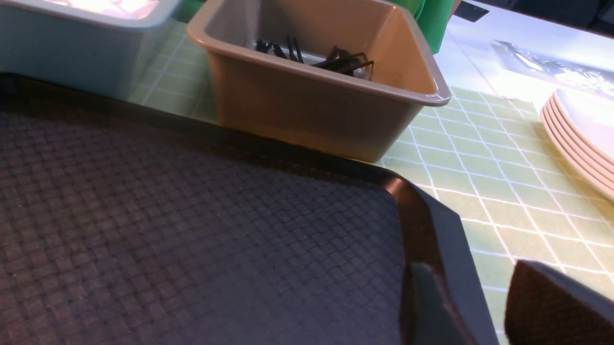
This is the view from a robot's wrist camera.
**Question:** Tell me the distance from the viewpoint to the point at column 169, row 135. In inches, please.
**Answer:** 14.5 in.

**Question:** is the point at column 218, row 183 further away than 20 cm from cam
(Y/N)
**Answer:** Y.

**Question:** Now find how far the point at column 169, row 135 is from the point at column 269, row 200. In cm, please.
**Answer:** 10.8 cm.

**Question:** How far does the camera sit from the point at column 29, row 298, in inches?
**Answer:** 8.8 in.

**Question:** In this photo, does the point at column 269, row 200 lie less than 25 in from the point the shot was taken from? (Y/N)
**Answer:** Y.

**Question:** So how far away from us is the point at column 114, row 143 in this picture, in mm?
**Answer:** 342 mm.

